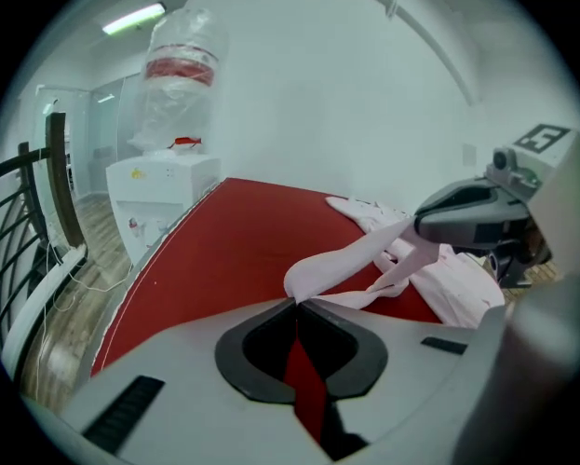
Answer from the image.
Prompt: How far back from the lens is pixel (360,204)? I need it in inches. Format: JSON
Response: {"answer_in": 24.4}

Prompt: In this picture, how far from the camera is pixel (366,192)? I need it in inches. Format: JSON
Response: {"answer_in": 28.9}

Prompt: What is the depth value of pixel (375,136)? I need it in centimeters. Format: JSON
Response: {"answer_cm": 57.6}

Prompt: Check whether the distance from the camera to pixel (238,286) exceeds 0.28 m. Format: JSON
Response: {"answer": false}

